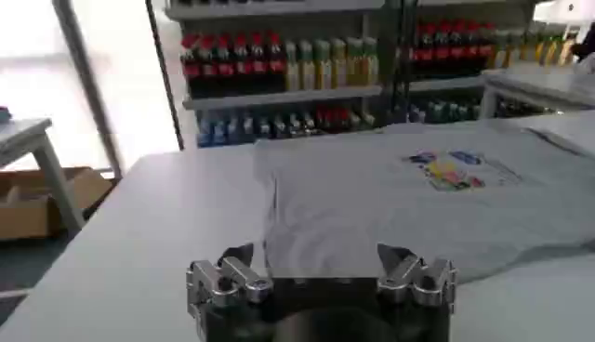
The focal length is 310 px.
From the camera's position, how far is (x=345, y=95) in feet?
4.548

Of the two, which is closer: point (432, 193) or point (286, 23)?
point (432, 193)

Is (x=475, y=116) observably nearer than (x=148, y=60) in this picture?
Yes

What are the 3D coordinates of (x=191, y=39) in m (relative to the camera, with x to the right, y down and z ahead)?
(-0.476, -0.600, 1.352)

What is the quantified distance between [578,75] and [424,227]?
1.206 meters

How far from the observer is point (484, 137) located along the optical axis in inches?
24.40

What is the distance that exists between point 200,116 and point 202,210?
1.291m

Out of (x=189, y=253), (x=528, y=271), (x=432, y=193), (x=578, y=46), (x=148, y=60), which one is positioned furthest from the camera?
(x=148, y=60)

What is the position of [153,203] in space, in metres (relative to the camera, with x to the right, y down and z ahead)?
(-0.219, 0.043, 0.463)

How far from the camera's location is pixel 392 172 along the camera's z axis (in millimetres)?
507

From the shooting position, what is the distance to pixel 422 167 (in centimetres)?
51.5

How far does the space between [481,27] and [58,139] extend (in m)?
2.494

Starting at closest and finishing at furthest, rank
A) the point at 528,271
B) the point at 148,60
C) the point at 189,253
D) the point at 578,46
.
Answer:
the point at 528,271
the point at 189,253
the point at 578,46
the point at 148,60

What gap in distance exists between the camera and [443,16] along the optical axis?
161.6 centimetres

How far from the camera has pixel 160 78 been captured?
6.106ft

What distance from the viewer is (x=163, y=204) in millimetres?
456

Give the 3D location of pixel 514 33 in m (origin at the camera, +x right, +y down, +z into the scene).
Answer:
(1.005, -0.656, 1.414)

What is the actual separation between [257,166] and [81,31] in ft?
5.913

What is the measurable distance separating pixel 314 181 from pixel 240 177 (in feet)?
0.425

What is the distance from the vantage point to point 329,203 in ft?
1.431

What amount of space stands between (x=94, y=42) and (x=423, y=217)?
2048 millimetres

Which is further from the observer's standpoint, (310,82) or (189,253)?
(310,82)

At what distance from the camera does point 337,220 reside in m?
0.399
